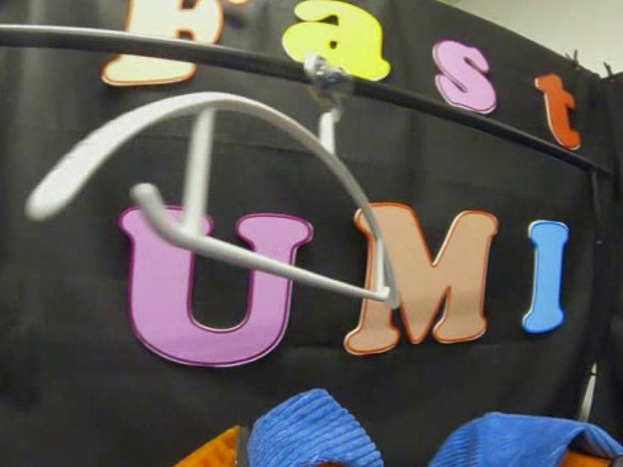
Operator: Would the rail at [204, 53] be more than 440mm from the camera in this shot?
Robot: nope
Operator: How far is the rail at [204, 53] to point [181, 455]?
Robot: Straight line: 645mm.
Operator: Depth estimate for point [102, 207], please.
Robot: Roughly 591mm.
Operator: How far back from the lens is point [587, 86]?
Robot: I'd estimate 1125mm.
